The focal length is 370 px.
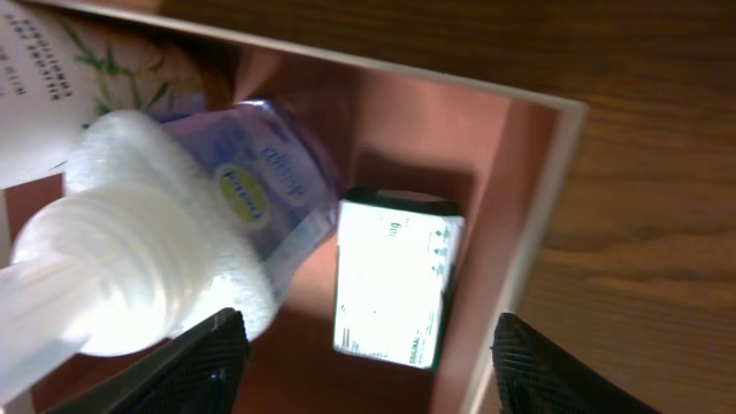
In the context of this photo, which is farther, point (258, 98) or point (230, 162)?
point (258, 98)

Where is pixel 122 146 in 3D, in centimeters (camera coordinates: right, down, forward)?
(-6.9, -1.7, 10.5)

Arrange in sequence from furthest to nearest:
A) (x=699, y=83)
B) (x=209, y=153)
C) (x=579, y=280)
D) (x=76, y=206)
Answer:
(x=579, y=280)
(x=699, y=83)
(x=209, y=153)
(x=76, y=206)

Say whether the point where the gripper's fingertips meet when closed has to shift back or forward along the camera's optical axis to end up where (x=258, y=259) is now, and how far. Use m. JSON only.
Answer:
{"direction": "forward", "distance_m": 0.018}

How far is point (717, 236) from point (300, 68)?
8.42 inches

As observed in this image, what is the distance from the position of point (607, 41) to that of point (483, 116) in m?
0.06

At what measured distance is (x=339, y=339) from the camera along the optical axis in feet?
0.61

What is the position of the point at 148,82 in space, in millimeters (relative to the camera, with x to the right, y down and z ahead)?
(-82, -47, 140)

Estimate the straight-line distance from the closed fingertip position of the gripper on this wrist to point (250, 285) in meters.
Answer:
0.04

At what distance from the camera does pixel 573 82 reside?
0.543 feet

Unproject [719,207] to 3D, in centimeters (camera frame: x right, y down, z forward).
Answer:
(16.2, 0.1, 16.9)

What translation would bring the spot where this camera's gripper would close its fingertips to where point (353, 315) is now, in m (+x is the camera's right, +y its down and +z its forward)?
(-0.005, 0.019, 0.087)

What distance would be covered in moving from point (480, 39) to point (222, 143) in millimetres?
121

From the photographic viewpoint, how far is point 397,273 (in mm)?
170

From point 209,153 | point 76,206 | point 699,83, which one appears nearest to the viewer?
point 76,206

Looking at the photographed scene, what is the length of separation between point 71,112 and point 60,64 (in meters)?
0.01

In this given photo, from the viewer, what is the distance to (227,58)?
191mm

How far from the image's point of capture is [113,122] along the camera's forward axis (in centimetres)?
10.7

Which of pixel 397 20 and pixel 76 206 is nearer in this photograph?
pixel 76 206

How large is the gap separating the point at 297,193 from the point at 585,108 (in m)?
0.13

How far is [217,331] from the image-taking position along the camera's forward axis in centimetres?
8.6

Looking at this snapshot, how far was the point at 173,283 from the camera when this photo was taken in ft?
0.32

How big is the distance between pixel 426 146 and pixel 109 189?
0.437ft

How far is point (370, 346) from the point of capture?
0.18 m

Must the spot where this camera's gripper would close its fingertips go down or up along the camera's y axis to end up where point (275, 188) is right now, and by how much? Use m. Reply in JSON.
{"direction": "up", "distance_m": 0.042}

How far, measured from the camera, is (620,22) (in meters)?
0.16
